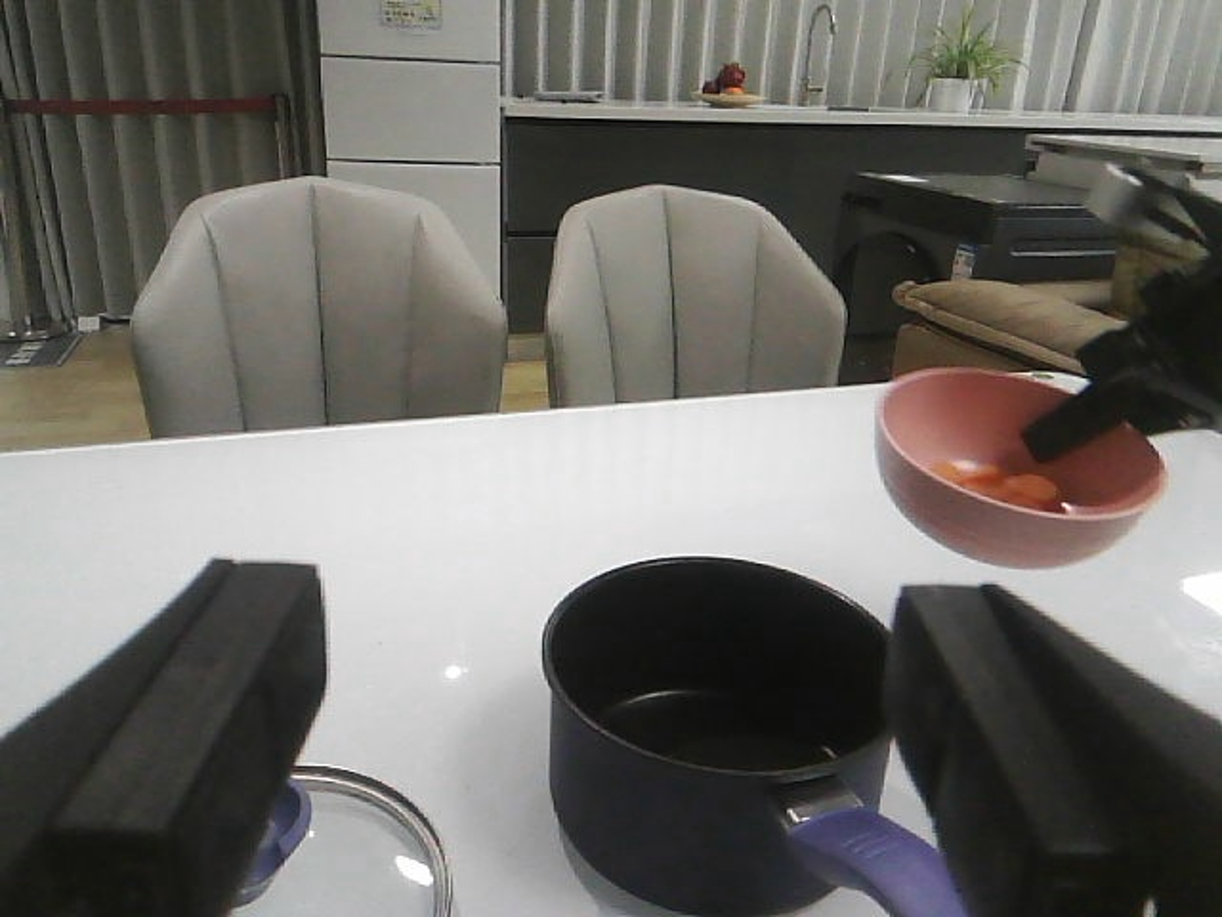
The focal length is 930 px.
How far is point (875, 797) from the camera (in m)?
0.40
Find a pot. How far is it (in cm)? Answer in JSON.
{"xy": [722, 744], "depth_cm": 50.2}
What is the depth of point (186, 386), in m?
1.21
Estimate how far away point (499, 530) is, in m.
0.72
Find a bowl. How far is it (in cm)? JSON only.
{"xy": [940, 415], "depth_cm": 50.9}
